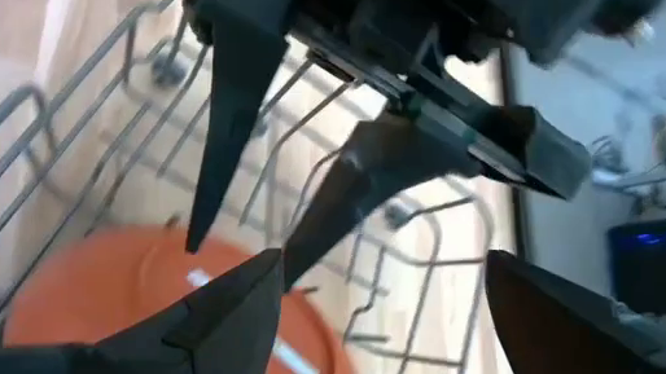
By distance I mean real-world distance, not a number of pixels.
From the spot at (26, 277) to the spot at (364, 216) it is 0.250 metres.
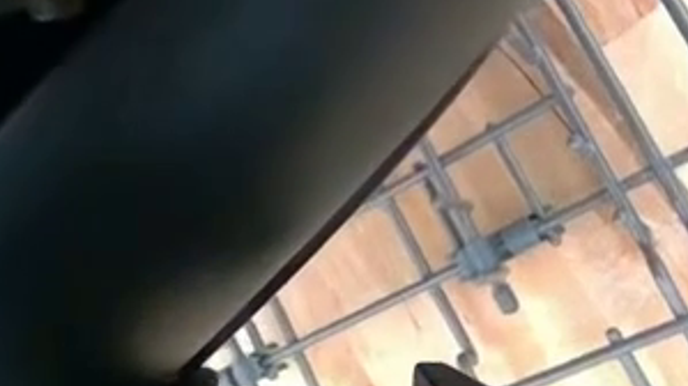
From the spot at (21, 240) to the spot at (97, 164) it is 0.011 metres.
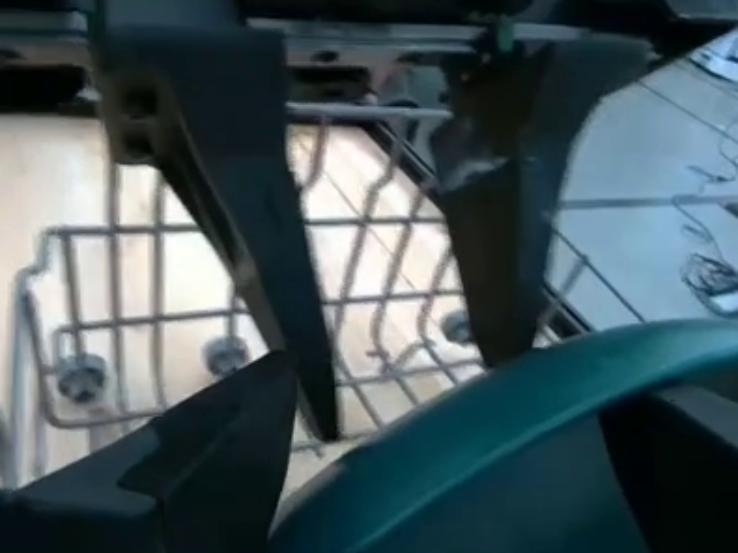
From the spot at (98, 299) to the spot at (258, 137) it is 0.328 metres.
